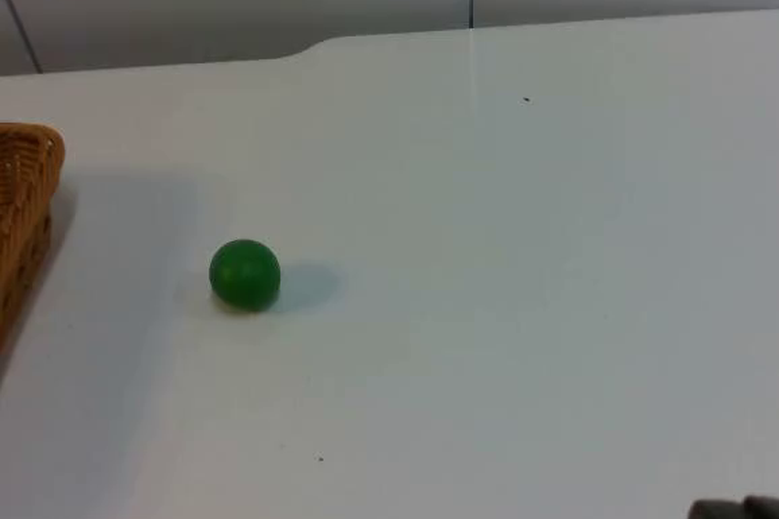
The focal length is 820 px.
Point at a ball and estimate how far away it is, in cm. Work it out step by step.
Location: (244, 274)
Endpoints: (245, 239), (245, 312)
Apparent span = 312 - 239 = 73 px
Physical span ≈ 4.5 cm
Depth = focal length * physical span / apparent span = 820 * 4.5 / 73 = 50.5 cm
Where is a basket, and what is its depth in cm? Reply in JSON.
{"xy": [26, 190], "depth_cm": 49.2}
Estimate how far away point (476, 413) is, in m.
0.463
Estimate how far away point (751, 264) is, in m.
0.538
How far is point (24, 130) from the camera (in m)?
0.535
